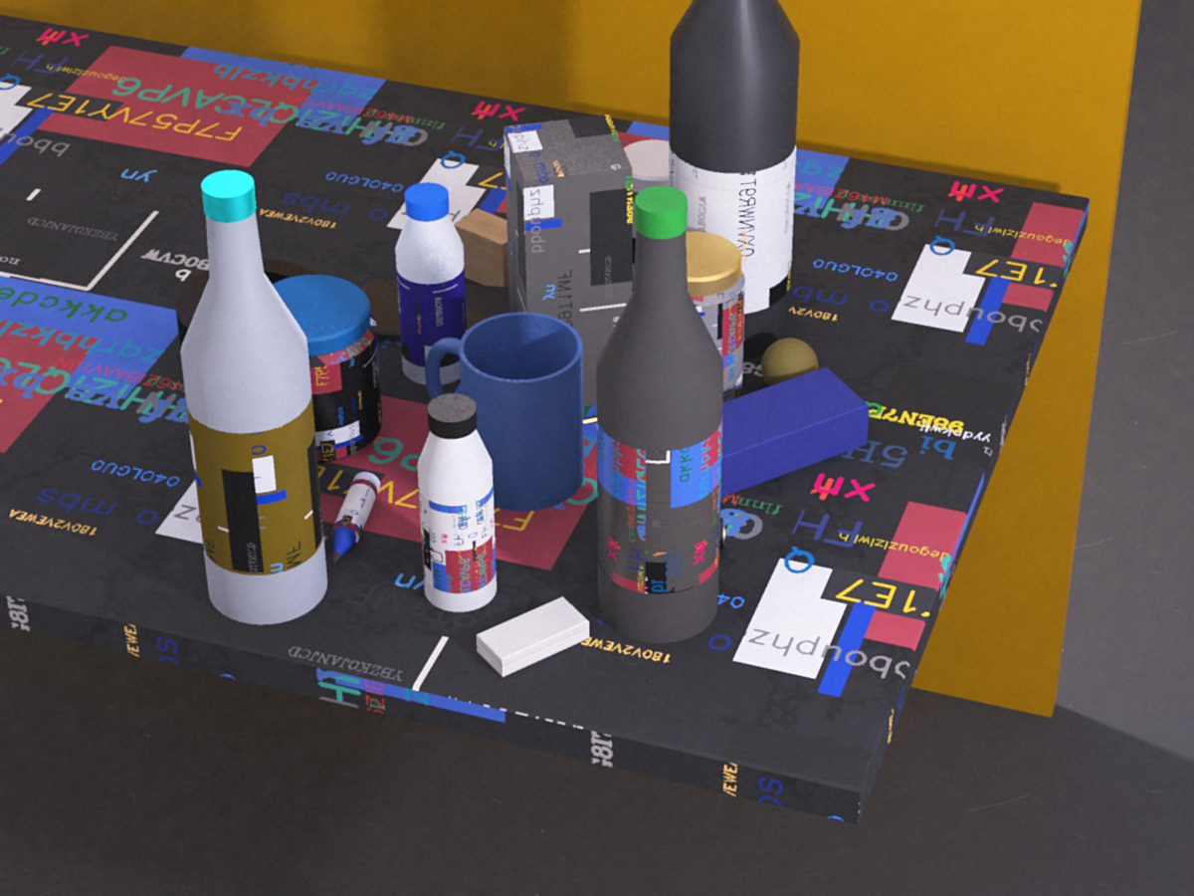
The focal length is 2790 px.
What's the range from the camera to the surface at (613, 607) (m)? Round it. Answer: Roughly 1.7 metres
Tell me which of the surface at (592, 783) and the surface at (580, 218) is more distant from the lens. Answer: The surface at (592, 783)
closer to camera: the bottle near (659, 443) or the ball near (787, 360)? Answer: The bottle
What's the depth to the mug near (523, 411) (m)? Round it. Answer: Roughly 1.8 metres
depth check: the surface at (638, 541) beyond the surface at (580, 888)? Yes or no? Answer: No
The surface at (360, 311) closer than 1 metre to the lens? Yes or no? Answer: No
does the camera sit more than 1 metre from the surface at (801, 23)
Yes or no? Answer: Yes
